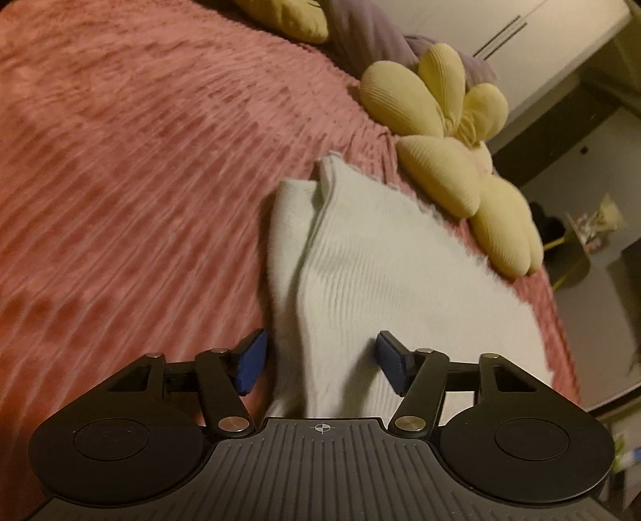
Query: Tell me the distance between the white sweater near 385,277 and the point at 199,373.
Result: ~133 mm
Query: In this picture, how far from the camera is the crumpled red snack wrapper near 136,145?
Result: I can't see the crumpled red snack wrapper here.
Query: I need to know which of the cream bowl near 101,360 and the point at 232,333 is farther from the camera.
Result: The camera can't see the cream bowl from here.
